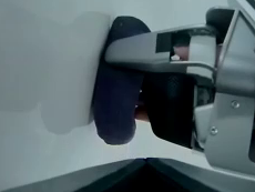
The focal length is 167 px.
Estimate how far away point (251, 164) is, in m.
0.09
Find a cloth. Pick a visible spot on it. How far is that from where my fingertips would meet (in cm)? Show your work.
Where the fingertips would meet: at (158, 156), depth ~ 11.0 cm
Cloth: at (114, 109), depth ~ 16.1 cm
Ahead = object depth - fingertip depth = 16.1 - 11.0 = 5.1 cm
Right of the fingertips ~ -4.0 cm
Down from the fingertips ~ -2.4 cm
Distance = sqrt(ahead**2 + right**2 + down**2) = sqrt(5.1**2 + (-4.0)**2 + (-2.4)**2) = 6.9 cm
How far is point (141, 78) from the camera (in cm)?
16.4
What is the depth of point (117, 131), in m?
0.16
